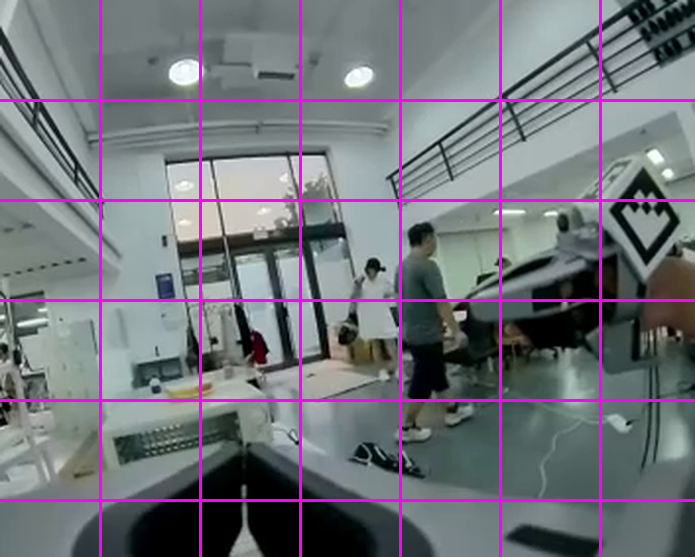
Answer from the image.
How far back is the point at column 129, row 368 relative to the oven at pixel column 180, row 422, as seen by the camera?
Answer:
The point at column 129, row 368 sits deeper in the scene than the oven at pixel column 180, row 422, by 279 centimeters.
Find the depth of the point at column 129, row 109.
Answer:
The camera is separated from the point at column 129, row 109 by 415 centimeters.
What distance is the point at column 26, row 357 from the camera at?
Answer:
From the viewpoint of this photo, the point at column 26, row 357 is 276 centimeters away.
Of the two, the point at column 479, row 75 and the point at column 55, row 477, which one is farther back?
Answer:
Of the two, the point at column 479, row 75 and the point at column 55, row 477, the farther is the point at column 479, row 75.
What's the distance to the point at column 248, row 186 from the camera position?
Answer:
Seen from the camera, the point at column 248, row 186 lies at a depth of 551 centimeters.
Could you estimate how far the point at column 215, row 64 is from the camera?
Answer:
The point at column 215, row 64 appears at a camera distance of 412 centimeters.
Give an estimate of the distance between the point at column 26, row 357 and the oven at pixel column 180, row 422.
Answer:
Straight-line distance, the point at column 26, row 357 to the oven at pixel column 180, row 422: 512 centimeters.
